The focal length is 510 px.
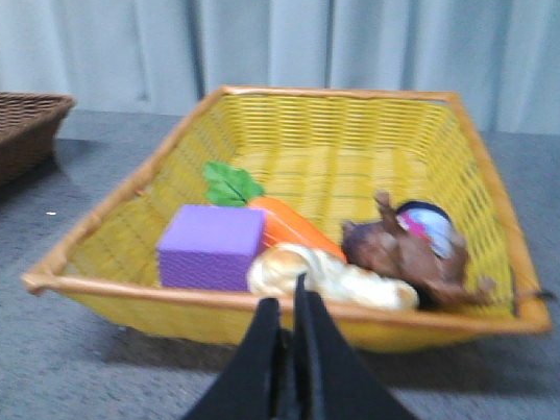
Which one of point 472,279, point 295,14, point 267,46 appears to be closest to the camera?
point 472,279

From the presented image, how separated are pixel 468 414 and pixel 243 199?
23.3 centimetres

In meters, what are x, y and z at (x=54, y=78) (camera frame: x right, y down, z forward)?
(-0.365, -0.213, 0.833)

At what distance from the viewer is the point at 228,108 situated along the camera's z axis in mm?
607

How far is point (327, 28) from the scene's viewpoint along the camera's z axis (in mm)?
704

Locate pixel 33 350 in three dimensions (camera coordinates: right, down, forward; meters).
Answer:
(-0.160, 0.091, 0.340)

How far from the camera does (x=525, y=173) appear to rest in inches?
23.40

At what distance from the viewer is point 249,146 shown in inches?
24.54

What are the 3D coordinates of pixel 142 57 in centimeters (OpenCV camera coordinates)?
(-20.9, -23.1, 77.8)

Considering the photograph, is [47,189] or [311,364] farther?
[47,189]

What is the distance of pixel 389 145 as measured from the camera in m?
0.614

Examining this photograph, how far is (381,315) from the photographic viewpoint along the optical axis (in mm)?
272

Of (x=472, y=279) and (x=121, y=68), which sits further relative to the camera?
(x=121, y=68)

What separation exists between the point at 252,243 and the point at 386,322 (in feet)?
0.317

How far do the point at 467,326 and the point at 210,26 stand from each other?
0.593 m

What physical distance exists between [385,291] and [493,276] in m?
0.081

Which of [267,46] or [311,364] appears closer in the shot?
[311,364]

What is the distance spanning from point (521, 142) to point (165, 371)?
568mm

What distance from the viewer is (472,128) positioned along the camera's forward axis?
0.499 m

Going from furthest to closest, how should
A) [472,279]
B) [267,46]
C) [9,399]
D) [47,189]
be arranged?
[267,46] → [47,189] → [472,279] → [9,399]

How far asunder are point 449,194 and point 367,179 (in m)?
0.108

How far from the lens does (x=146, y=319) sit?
31.6 cm

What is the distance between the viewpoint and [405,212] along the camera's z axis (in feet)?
1.295
